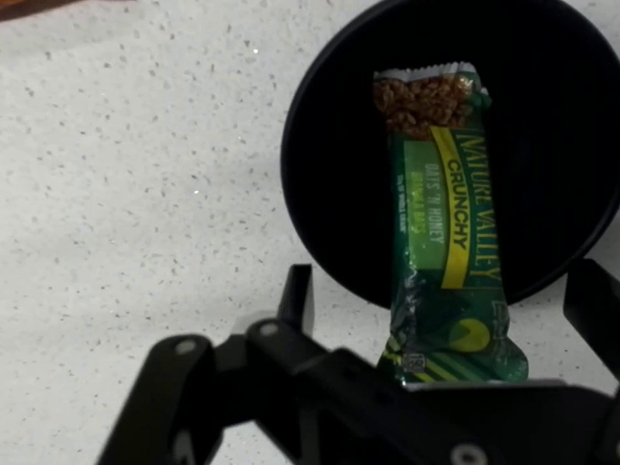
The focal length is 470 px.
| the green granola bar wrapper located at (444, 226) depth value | 165 millimeters |
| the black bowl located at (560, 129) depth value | 172 millimeters |
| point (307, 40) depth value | 203 millimeters |
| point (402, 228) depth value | 169 millimeters |
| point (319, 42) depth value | 203 millimeters |
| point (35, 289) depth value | 278 millimeters |
